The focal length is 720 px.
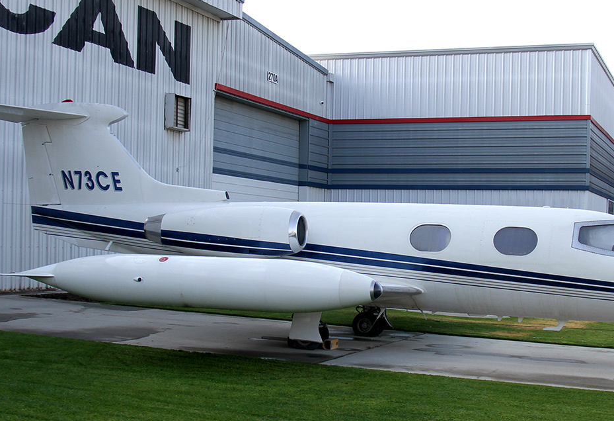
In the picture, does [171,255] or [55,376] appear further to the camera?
[171,255]

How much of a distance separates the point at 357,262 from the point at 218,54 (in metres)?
13.6

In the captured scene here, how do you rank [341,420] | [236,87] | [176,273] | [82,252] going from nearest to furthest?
[341,420] → [176,273] → [82,252] → [236,87]

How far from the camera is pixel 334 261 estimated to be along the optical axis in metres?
11.9

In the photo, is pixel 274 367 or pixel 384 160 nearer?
pixel 274 367

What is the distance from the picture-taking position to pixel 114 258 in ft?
34.8

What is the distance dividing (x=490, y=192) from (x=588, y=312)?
62.7ft

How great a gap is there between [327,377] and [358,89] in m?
23.2

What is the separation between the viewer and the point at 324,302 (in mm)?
9472

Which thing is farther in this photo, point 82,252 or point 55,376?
point 82,252

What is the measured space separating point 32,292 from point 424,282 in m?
11.4

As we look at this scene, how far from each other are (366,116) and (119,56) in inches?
520

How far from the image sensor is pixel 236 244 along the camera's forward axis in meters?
11.9

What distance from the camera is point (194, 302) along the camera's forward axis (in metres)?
9.96

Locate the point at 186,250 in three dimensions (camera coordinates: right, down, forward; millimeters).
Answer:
(-2041, 686, 12335)

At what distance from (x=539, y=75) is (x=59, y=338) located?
2259 centimetres

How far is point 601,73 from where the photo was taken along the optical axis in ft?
98.4

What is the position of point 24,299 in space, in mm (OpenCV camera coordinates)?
(-6527, 2071, 16990)

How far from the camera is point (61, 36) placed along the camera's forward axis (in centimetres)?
1842

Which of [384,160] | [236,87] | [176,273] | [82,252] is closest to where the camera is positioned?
[176,273]

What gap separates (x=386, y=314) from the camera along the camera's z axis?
1685 centimetres

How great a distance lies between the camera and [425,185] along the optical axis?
29926 millimetres

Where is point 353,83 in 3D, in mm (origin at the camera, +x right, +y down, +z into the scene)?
(2046, -5467, 31046)
